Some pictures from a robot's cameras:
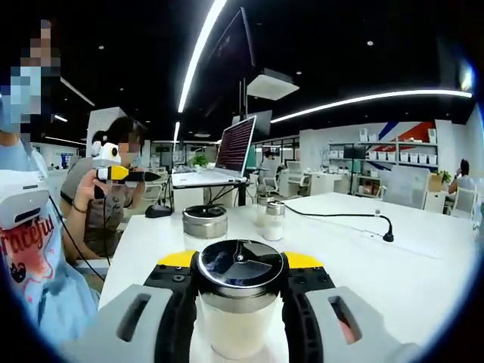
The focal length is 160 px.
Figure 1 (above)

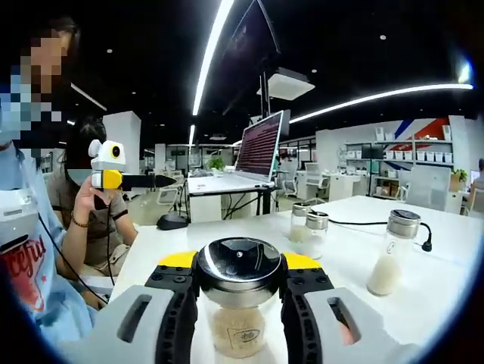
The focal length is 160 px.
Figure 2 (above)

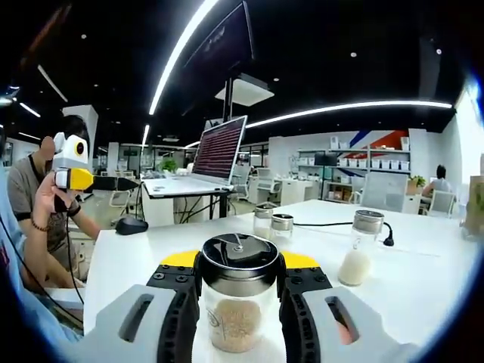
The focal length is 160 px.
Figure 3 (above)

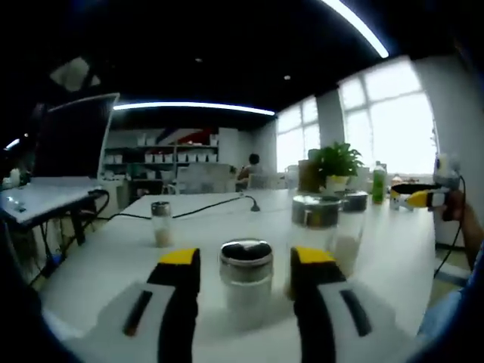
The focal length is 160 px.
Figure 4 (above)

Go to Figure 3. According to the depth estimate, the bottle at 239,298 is 8.0 centimetres from the camera.
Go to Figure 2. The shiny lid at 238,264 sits 8.7 centimetres from the camera.
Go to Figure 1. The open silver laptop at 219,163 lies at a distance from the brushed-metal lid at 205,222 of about 68.3 centimetres.
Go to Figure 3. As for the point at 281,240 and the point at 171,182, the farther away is the point at 171,182.
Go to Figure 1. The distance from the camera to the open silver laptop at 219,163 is 82.9 centimetres.
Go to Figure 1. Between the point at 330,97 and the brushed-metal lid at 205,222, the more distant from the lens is the point at 330,97.
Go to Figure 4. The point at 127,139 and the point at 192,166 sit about 448.9 centimetres from each other.
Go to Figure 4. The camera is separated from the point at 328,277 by 6.6 centimetres.
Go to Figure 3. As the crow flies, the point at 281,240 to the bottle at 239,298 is 23.5 centimetres.
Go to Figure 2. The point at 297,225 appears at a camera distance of 33.8 centimetres.
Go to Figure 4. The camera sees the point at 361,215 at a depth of 17.0 centimetres.
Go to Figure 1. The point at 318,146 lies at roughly 478.5 centimetres from the camera.
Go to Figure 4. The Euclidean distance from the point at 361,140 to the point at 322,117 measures 109.0 centimetres.
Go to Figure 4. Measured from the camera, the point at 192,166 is 158.0 centimetres away.
